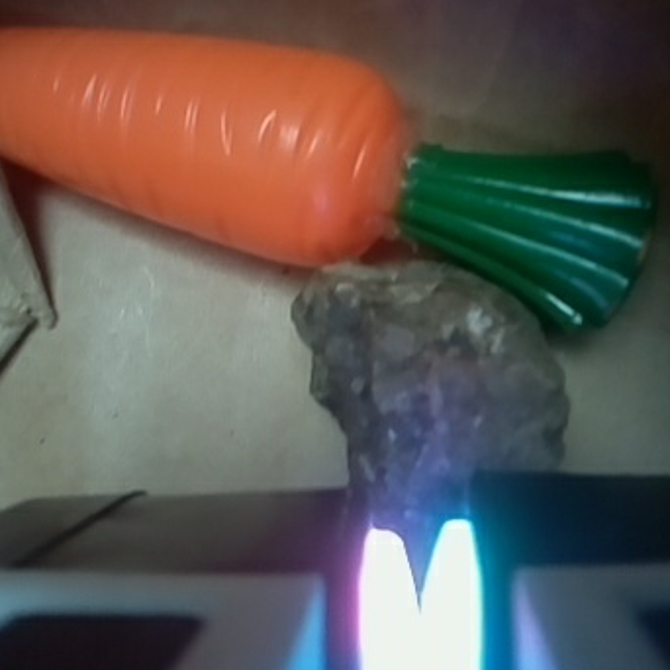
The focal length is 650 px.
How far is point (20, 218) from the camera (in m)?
0.106
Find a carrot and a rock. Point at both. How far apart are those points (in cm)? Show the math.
Carrot: pixel (273, 151), depth ≈ 7.7 cm
Rock: pixel (437, 373), depth ≈ 7.7 cm
Offset in the image plane ≈ 3.3 cm
Depth offset = 7.7 − 7.7 = 0.0 cm
Straight-line distance = √(offset in the image plane² + depth offset²) = √(3.3² + 0.0²) = 3.3 cm
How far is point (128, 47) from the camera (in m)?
0.085
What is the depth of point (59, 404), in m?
0.101
